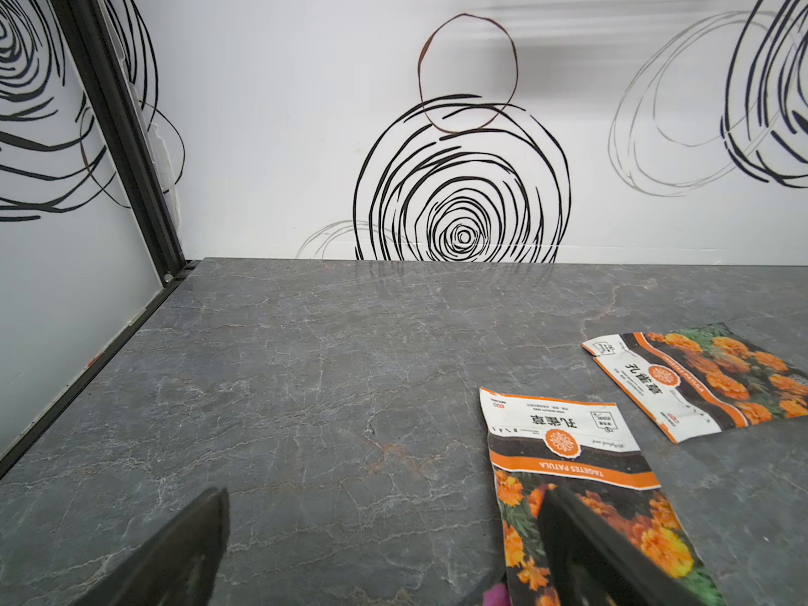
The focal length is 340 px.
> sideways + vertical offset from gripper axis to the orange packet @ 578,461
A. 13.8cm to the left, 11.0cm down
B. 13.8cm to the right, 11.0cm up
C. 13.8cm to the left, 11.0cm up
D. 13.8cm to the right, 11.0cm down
D
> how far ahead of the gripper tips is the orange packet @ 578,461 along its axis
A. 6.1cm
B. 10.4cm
B
